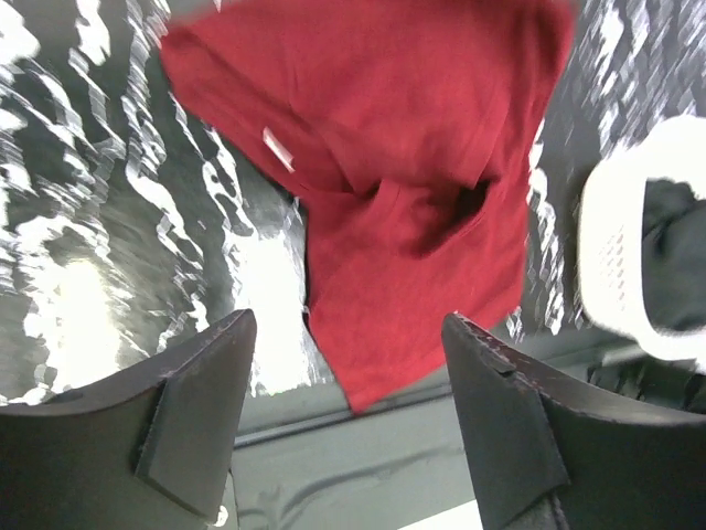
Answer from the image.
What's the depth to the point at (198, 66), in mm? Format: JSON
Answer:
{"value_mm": 342}
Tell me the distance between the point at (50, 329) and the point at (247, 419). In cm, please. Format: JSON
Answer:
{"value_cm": 16.5}
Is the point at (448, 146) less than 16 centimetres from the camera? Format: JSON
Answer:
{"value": false}
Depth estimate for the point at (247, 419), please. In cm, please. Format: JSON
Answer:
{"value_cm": 36.7}
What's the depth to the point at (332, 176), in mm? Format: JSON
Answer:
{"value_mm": 382}
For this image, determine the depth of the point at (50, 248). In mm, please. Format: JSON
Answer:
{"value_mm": 310}
